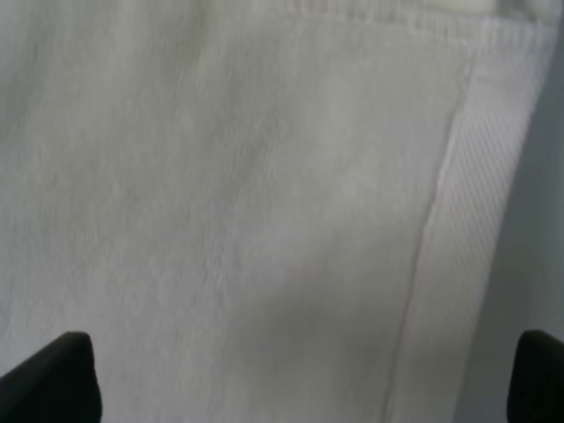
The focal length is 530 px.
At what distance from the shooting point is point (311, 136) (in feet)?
0.51

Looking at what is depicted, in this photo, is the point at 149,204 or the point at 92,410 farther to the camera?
the point at 149,204

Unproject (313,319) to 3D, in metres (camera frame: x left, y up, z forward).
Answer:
(-0.010, -0.033, 0.167)

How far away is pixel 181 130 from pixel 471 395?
4.76 inches

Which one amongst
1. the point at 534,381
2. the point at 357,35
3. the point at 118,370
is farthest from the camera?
the point at 118,370

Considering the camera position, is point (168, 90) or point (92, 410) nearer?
point (92, 410)

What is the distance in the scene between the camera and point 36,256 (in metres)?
0.17

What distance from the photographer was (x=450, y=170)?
15.3cm

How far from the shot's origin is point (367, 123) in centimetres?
15.3

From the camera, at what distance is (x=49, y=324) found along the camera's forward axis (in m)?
0.18

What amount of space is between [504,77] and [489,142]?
1.8 centimetres

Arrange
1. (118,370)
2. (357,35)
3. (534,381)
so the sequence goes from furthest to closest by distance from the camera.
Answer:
(118,370), (357,35), (534,381)

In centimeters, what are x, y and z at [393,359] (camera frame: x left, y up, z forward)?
(-3.5, -4.5, 16.7)

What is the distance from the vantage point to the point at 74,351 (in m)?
0.10

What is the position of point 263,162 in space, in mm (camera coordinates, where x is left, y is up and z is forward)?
(5, 16, 158)

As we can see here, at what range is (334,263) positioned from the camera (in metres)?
0.16

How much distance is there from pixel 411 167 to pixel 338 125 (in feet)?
0.08

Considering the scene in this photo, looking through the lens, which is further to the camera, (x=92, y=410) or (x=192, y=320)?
(x=192, y=320)

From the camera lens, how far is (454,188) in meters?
0.15

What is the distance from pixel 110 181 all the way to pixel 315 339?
81mm

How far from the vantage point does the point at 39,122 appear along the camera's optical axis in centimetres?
16.2

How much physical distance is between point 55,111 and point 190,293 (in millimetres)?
69
